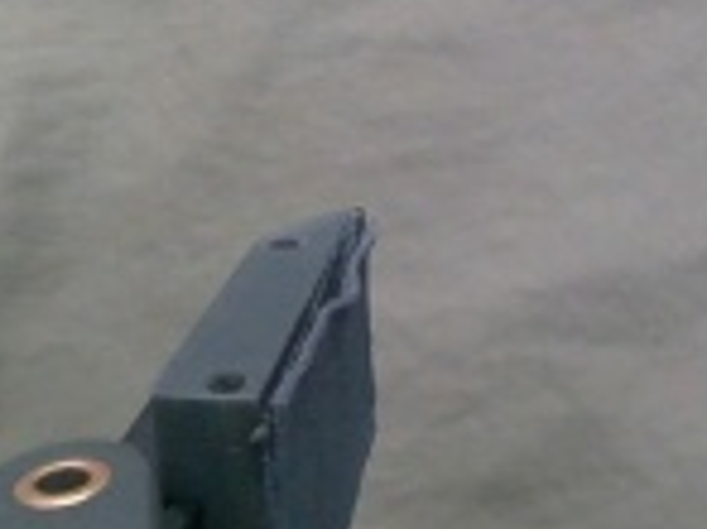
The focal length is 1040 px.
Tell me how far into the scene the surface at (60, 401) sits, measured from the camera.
~0.164 m
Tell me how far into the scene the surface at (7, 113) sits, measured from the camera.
~0.192 m
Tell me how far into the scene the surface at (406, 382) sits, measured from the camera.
~0.164 m
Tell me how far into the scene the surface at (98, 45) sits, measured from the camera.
~0.201 m
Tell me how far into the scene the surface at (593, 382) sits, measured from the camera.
~0.163 m
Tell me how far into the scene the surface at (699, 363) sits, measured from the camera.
~0.164 m
